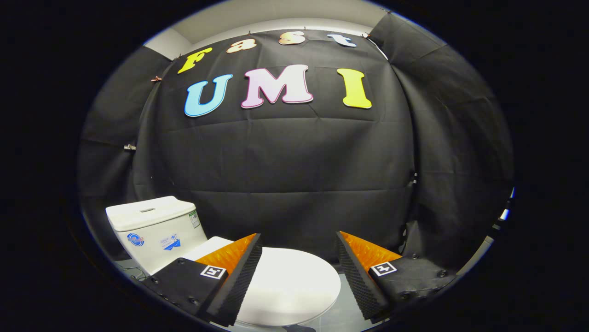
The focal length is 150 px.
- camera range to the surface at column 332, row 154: 67.2 cm
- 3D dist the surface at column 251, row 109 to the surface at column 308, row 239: 78.6 cm
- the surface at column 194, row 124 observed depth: 66.1 cm
